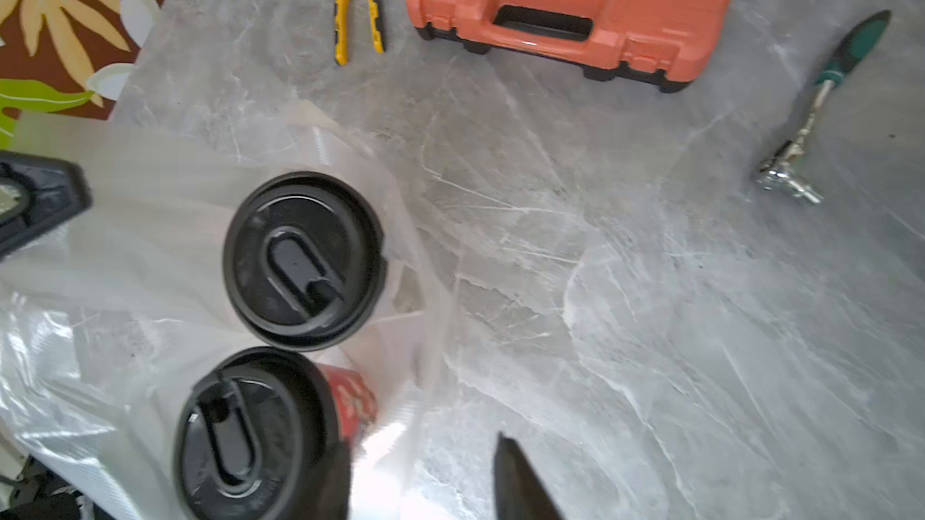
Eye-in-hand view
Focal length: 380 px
Query: Would the gripper still be short of the ratchet located at column 836, row 67 after advancing 40cm in the direction it points? Reply YES or NO.
Result: NO.
Query: Relative to the claw's center line in the wrist camera, how far up or down is the ratchet located at column 836, row 67 in centimeters?
Result: 7.2 up
Query: Do I correct left or right to get aligned with the ratchet located at column 836, row 67?
Result: right
